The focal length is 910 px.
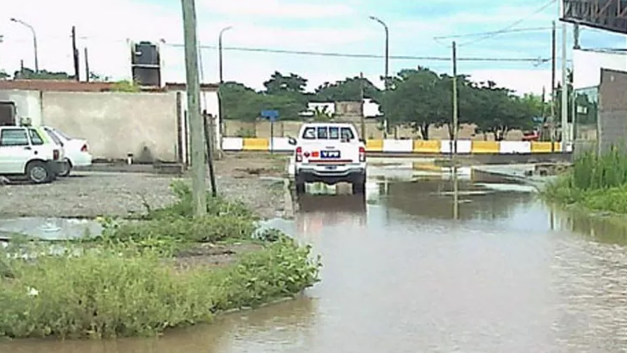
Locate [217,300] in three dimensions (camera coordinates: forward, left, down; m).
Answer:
(8.78, 0.93, 1.21)

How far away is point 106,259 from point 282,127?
57446 mm

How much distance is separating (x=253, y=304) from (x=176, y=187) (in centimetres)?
639

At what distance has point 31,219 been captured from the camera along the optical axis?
16404 millimetres

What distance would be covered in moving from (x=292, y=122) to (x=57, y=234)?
177 ft

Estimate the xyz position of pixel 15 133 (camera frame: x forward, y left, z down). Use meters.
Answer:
(24.55, 8.17, -1.17)

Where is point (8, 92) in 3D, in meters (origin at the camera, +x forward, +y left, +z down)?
(31.68, 10.79, -2.99)

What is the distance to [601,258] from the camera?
42.5 feet

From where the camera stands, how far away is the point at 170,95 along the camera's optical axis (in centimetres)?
3322

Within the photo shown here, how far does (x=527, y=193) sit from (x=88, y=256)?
18514 millimetres

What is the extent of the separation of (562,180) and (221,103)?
5052 centimetres

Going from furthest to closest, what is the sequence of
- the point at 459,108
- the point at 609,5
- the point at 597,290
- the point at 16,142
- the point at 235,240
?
the point at 459,108
the point at 609,5
the point at 16,142
the point at 235,240
the point at 597,290

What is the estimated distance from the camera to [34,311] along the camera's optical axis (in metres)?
7.67

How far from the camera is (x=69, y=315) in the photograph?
7.69 m

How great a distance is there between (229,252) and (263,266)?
2105mm

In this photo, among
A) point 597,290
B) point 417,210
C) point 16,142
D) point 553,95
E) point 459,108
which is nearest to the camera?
point 597,290

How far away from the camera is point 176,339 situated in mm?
7840

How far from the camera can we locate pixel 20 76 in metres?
73.3

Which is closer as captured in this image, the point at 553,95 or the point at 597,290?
the point at 597,290

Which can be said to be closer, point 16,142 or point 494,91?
point 16,142

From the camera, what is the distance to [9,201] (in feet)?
63.1

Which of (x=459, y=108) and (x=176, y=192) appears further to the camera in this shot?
(x=459, y=108)

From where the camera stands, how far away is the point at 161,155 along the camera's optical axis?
33.3m
